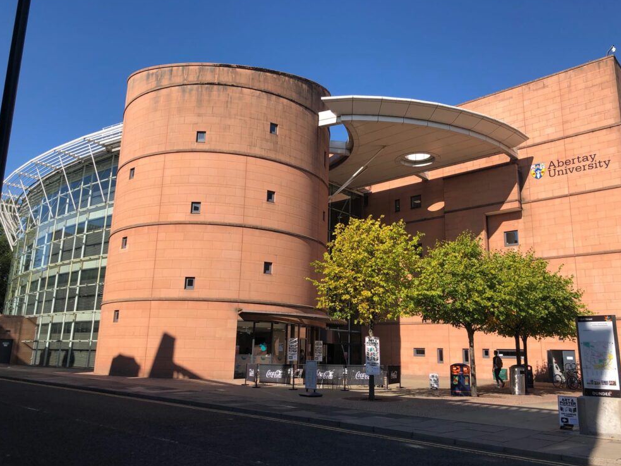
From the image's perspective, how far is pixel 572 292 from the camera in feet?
88.9

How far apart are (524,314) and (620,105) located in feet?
65.4

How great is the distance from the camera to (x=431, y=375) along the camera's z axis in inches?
996

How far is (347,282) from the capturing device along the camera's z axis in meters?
22.7

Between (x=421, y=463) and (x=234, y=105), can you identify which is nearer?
(x=421, y=463)

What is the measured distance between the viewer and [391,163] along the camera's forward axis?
136 feet

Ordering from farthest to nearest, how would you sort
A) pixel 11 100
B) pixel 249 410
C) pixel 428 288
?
pixel 428 288 → pixel 249 410 → pixel 11 100

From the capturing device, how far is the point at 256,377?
78.6ft

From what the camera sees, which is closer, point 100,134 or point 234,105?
point 234,105

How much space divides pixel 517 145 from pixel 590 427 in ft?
93.8

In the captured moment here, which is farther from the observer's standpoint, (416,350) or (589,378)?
(416,350)

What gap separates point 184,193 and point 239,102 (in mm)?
6778

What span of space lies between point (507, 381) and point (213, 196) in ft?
73.1

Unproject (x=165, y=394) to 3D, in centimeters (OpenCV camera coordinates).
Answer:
(-553, 613, 1897)

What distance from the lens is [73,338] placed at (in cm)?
4245

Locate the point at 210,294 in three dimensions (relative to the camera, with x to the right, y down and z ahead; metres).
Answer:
(-5.79, 3.57, 28.76)

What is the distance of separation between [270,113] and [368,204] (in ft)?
64.1

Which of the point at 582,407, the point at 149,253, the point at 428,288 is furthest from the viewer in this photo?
the point at 149,253

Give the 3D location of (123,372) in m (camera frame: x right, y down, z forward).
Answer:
(-10.83, 8.08, 28.88)

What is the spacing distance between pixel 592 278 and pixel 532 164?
31.0 feet

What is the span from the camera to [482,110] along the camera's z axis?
134ft

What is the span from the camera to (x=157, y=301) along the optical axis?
28.9 metres

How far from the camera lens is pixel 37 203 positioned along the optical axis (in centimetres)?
5543
